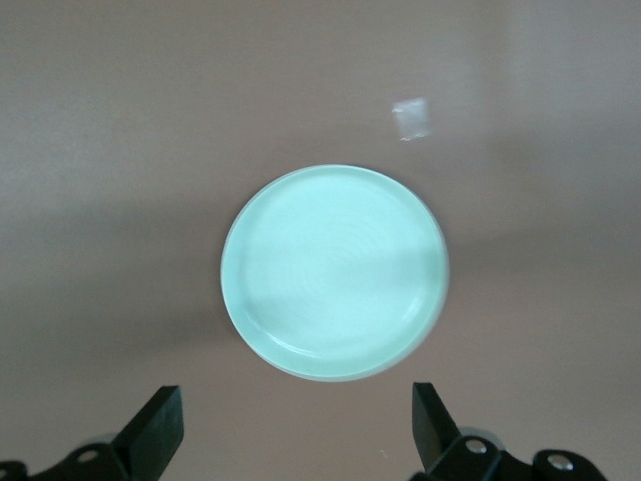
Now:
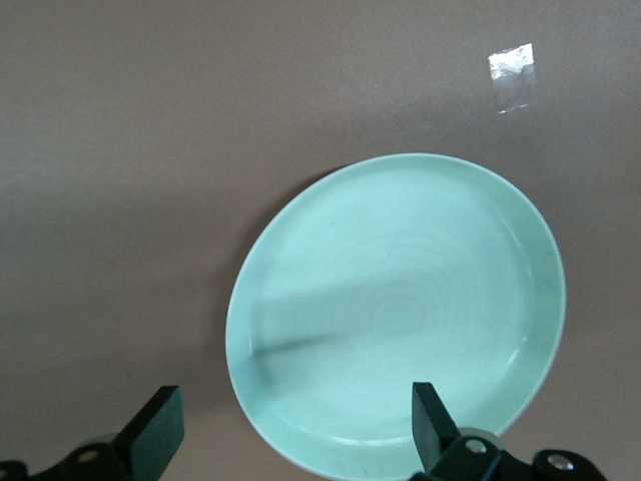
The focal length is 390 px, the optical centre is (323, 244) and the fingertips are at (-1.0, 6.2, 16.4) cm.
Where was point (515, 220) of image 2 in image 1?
[411, 211]
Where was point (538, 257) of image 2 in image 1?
[428, 236]
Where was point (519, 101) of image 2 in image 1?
[414, 133]
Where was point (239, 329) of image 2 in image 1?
[233, 284]
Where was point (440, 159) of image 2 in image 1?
[357, 169]
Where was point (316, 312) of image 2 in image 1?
[282, 270]
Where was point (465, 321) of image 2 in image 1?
[383, 276]
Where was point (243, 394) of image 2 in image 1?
[242, 329]
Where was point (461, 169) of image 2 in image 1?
[372, 177]
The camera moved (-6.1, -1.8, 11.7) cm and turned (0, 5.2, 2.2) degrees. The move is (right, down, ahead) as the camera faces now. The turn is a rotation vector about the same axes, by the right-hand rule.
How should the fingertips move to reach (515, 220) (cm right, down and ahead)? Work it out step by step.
Match in image 1: (411, 211)
Lens distortion: small
Without the rotation = (411, 211) rotated by (0, -5.2, -2.2) degrees = (373, 209)
Parallax in x = 373 - 515 = -142 px
Pixels from centre = 373 - 323 = 50 px
Depth = (focal length · move right - pixels from centre · move ahead) / parallax = (390 · (-6.1) - 50 · 11.7) / (-142) = (-2379 - 585) / (-142) = -2964 / (-142) = 20.9 cm
Right of the camera = (x - centre x) · depth / focal length = (515 - 323) · 20.9 / 390 = 10.3 cm
Down from the camera = (y - centre y) · depth / focal length = (220 - 244) · 20.9 / 390 = -1.3 cm
From the fingertips = (right, down, depth) - fingertips = (10.3, -1.3, 20.9) - (-1.0, 6.2, 16.4) = (11.3, -7.5, 4.5) cm
Would the fingertips close on that exact spot? no
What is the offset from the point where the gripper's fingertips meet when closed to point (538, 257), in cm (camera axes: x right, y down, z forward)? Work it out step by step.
Match in image 1: (428, 236)
Lens distortion: small
Without the rotation = (428, 236) rotated by (0, -5.2, -2.2) degrees = (390, 233)
Parallax in x = 390 - 538 = -148 px
Pixels from centre = 390 - 323 = 67 px
Depth = (focal length · move right - pixels from centre · move ahead) / parallax = (390 · (-6.1) - 67 · 11.7) / (-148) = (-2379 - 783.9) / (-148) = -3162.9 / (-148) = 21.4 cm
Right of the camera = (x - centre x) · depth / focal length = (538 - 323) · 21.4 / 390 = 11.8 cm
Down from the camera = (y - centre y) · depth / focal length = (257 - 244) · 21.4 / 390 = 0.7 cm
From the fingertips = (right, down, depth) - fingertips = (11.8, 0.7, 21.4) - (-1.0, 6.2, 16.4) = (12.8, -5.5, 5.0) cm
Would the fingertips close on that exact spot? no
